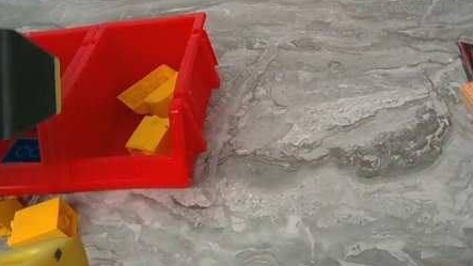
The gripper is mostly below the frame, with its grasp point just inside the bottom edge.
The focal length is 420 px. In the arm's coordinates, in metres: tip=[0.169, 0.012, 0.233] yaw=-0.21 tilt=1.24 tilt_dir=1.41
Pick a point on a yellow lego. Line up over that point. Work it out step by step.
Yellow lego: at (50, 219)
Spot straight below the gripper: below the image
Gap right in the image ~ -0.232 m
Gap up in the image ~ 0.136 m
Image right, in the arm's axes = (cos(yaw), sin(yaw)) = (cos(-0.21), sin(-0.21)) = (0.978, -0.208)
Image up, in the arm's axes = (-sin(yaw), cos(yaw)) = (0.208, 0.978)
Move = gap right * image right + gap up * image up = -0.232 * (0.978, -0.208) + 0.136 * (0.208, 0.978) = (-0.199, 0.181) m
Goal = tip + move = (0.169, 0.012) + (-0.199, 0.181) = (-0.030, 0.193) m
Length of the move = sqrt((-0.199)**2 + 0.181**2) = 0.269 m
Lined up already (within 0.02 m)? 0.269 >= 0.02, so no
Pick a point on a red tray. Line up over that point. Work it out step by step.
Red tray: at (106, 57)
Spot straight below the gripper: below the image
Gap right in the image ~ -0.219 m
Gap up in the image ~ 0.304 m
Image right, in the arm's axes = (cos(yaw), sin(yaw)) = (cos(-0.21), sin(-0.21)) = (0.978, -0.208)
Image up, in the arm's axes = (-sin(yaw), cos(yaw)) = (0.208, 0.978)
Move = gap right * image right + gap up * image up = -0.219 * (0.978, -0.208) + 0.304 * (0.208, 0.978) = (-0.151, 0.343) m
Goal = tip + move = (0.169, 0.012) + (-0.151, 0.343) = (0.018, 0.355) m
Length of the move = sqrt((-0.151)**2 + 0.343**2) = 0.375 m
Lined up already (within 0.02 m)? 0.375 >= 0.02, so no
